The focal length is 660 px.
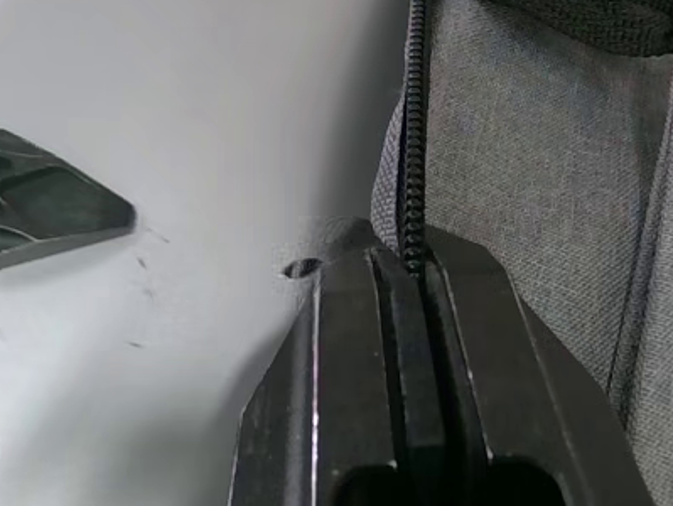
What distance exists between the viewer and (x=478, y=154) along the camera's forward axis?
107 millimetres

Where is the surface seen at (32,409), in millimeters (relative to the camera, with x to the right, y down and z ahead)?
(-47, 24, 104)

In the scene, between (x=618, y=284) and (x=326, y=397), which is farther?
(x=618, y=284)

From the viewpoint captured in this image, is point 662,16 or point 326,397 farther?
point 662,16

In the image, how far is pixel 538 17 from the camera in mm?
120

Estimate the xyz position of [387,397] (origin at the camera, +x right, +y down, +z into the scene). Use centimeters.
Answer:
(0.5, 1.3, 6.1)

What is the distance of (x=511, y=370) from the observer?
6.3cm

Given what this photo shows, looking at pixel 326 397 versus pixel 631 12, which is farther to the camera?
pixel 631 12

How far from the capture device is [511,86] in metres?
0.115

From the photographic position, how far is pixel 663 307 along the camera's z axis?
99 millimetres

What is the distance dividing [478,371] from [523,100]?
0.221 feet

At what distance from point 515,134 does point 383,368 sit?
62 millimetres

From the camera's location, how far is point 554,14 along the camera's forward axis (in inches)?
4.73

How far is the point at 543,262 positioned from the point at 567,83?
0.038 meters

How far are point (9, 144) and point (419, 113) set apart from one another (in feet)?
0.238

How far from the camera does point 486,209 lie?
103 mm

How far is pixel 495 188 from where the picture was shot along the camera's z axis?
105 mm

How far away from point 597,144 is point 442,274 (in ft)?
0.188

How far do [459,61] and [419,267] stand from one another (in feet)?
0.166

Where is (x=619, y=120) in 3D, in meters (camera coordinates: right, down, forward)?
(0.051, -0.024, 0.118)

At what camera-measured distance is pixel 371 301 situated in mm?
71
